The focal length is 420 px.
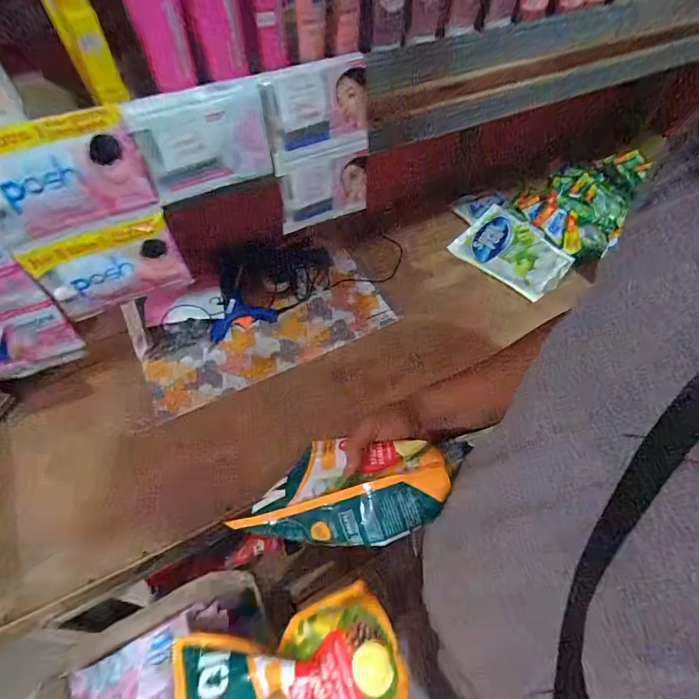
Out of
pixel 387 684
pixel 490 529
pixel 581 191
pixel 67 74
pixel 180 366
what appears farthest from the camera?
pixel 581 191

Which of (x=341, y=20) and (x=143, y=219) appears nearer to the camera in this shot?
(x=143, y=219)

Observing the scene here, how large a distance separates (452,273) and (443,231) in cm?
13.1

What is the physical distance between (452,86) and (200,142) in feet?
1.016

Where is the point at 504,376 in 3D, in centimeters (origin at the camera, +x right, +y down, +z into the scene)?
(17.5, 3.0, 47.5)

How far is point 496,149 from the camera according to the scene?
101.3 centimetres

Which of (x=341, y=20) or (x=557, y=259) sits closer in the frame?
(x=341, y=20)

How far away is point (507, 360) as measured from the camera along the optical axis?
19.04 inches

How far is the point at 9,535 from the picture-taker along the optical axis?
61.8 cm

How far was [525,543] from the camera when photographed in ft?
0.940

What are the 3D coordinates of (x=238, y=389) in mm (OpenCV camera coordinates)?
(-200, 72, 757)

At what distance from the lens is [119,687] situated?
547mm

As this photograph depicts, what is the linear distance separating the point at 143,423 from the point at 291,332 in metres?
0.305

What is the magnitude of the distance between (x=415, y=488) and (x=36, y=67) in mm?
633

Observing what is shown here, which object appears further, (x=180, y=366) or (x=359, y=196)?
(x=180, y=366)

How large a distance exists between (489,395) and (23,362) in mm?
520

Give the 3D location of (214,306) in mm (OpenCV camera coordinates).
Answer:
(-258, -82, 807)

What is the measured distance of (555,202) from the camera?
96.9 centimetres

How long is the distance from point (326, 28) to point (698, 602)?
2.071ft

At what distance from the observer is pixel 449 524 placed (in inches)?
15.09

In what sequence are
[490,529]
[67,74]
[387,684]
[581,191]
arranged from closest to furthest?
[490,529] < [387,684] < [67,74] < [581,191]

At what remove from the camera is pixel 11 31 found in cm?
45.0

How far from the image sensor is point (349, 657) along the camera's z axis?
38.8 cm
